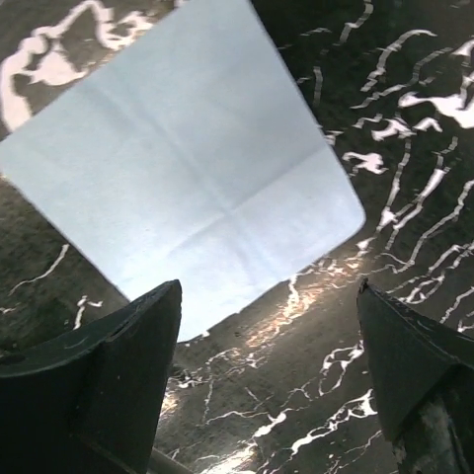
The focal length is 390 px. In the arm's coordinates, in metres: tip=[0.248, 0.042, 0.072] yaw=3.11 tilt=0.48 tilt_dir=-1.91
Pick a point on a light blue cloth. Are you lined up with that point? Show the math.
Light blue cloth: at (184, 165)
Spot straight below the gripper: (252, 229)
Gap right in the picture ≈ -0.033 m
Gap up in the picture ≈ 0.036 m
Picture right, in the arm's axes = (cos(yaw), sin(yaw)) = (cos(3.11), sin(3.11)) = (-1.000, 0.032)
Picture up, in the arm's axes = (-sin(yaw), cos(yaw)) = (-0.032, -1.000)
Move = gap right × picture right + gap up × picture up = -0.033 × (-1.000, 0.032) + 0.036 × (-0.032, -1.000) = (0.032, -0.037) m
Goal = tip + move = (0.248, 0.042) + (0.032, -0.037) = (0.280, 0.005) m
Distance to move = √(0.032² + (-0.037)²) = 0.049 m
Lined up (within 0.02 m)? 0.049 ≥ 0.02, so no
